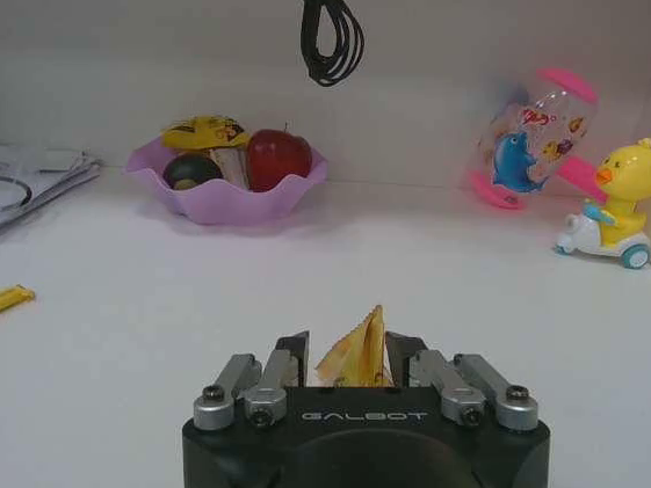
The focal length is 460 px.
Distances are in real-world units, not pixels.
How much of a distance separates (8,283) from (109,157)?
0.303 m

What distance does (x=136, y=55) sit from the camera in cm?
55.5

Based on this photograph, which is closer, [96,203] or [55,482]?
[55,482]

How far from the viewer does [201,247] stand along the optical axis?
1.401ft

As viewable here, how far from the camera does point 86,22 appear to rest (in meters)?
0.538

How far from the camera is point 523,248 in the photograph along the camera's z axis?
1.581 feet

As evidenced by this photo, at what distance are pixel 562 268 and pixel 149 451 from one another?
1.313 ft

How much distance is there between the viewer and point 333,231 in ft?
1.588

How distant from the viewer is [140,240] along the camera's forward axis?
429mm

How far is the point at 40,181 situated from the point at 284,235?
27.5cm

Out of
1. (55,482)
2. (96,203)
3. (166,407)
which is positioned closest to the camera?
(55,482)

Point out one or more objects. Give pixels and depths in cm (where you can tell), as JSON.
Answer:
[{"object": "crinkled yellow-orange wrapper", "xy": [357, 349]}, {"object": "purple scalloped fruit bowl", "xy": [224, 186], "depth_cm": 41.5}]

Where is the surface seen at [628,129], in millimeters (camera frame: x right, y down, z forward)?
(414, -157, 617)

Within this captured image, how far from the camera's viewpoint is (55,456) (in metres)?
0.222

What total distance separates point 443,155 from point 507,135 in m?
0.100

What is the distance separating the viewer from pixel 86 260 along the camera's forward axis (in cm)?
39.0

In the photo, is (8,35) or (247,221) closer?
(247,221)

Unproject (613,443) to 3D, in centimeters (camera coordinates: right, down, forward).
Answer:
(16.4, 11.4, 25.7)
